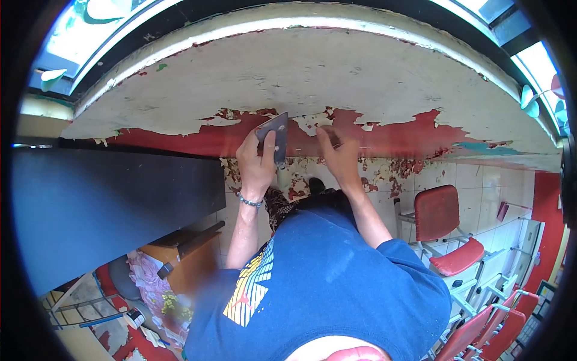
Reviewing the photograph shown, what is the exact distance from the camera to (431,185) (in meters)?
1.415

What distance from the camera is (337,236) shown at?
1.013 feet

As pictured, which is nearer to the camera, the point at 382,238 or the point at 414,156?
the point at 382,238

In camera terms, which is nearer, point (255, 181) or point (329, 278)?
point (329, 278)

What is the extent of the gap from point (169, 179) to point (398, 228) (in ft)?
5.718

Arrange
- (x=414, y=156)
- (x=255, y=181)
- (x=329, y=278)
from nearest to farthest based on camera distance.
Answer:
(x=329, y=278) → (x=255, y=181) → (x=414, y=156)

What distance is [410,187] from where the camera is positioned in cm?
143.4

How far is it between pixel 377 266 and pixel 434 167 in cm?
176.2

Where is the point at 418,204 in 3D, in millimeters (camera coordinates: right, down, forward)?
(835, 155, 1027)

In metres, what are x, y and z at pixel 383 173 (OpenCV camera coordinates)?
(0.766, -0.068, 1.457)

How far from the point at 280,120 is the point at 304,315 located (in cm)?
30.1

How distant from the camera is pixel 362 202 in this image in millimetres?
376

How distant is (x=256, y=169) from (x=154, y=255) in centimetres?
102.5

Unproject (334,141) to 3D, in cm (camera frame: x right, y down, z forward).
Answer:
(8.8, -8.6, 39.3)

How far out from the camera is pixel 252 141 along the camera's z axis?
0.298 meters

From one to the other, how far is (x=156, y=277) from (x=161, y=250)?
191 millimetres

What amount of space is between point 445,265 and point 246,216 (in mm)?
1171

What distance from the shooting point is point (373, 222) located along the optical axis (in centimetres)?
38.8

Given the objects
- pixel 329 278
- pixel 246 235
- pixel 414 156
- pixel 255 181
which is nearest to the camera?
pixel 329 278

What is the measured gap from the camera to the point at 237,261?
384mm

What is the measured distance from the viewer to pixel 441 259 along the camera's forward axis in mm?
813

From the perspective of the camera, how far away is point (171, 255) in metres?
0.807

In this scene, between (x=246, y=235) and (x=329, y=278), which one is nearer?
(x=329, y=278)
